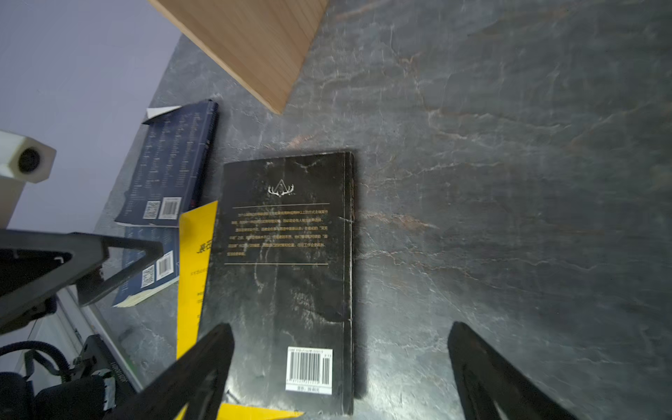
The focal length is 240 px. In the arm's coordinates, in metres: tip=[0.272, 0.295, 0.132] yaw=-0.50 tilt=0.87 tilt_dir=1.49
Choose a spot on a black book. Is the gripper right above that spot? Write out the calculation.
Black book: at (286, 272)
Spot straight below the gripper: (399, 306)
Offset right in the picture: about -0.094 m
Offset up in the picture: about 0.027 m
Picture right, in the arm's axes = (cos(yaw), sin(yaw)) = (cos(-0.50), sin(-0.50)) = (0.878, -0.479)
Picture up, in the arm's axes = (-sin(yaw), cos(yaw)) = (0.479, 0.878)
Move = offset right * picture right + offset up * picture up = -0.094 * (0.878, -0.479) + 0.027 * (0.479, 0.878) = (-0.070, 0.069) m
Goal = tip + move = (0.272, 0.295) + (-0.070, 0.069) = (0.202, 0.364) m
Distance to move = sqrt((-0.070)^2 + 0.069^2) = 0.098 m
Lined up (within 0.02 m)? 0.098 >= 0.02, so no
